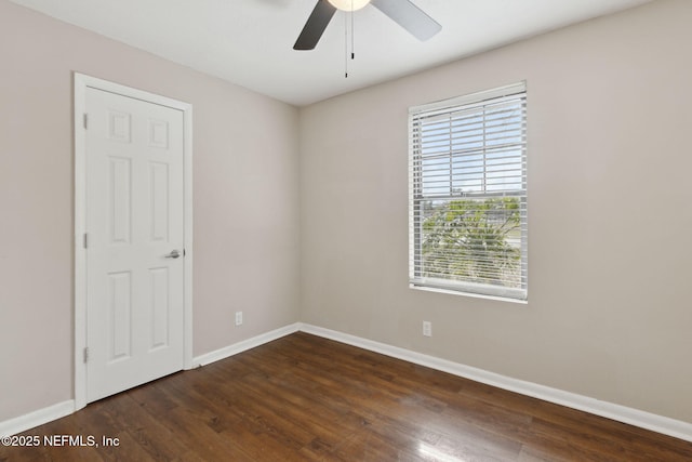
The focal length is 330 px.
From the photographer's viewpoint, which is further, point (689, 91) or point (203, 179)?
point (203, 179)

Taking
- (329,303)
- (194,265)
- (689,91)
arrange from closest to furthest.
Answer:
(689,91), (194,265), (329,303)

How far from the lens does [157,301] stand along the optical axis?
2.65 metres

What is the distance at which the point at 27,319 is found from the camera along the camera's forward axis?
6.70 ft

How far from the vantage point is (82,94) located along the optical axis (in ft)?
7.36

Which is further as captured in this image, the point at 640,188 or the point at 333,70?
the point at 333,70

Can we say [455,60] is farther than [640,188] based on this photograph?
Yes

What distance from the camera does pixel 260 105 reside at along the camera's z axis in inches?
135

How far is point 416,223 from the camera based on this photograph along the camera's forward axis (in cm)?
304

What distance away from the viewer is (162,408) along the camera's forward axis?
7.38ft

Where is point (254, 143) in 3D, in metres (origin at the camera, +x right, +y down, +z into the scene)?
(-0.93, -0.89, 3.39)

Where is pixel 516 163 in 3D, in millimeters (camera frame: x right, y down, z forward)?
(1279, -504, 2500)

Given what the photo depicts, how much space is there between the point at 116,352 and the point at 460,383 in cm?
258

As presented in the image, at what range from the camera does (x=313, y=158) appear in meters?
3.75

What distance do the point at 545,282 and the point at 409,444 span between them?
1.43 metres

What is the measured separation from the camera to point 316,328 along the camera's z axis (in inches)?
147

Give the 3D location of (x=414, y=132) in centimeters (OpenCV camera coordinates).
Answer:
(63, -90, 304)

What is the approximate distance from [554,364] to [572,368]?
0.11 metres

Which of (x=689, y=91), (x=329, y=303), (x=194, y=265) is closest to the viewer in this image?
(x=689, y=91)

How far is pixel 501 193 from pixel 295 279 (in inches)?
93.1

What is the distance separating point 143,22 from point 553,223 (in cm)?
308

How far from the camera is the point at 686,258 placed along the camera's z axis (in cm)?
192

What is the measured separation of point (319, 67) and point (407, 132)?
946 mm
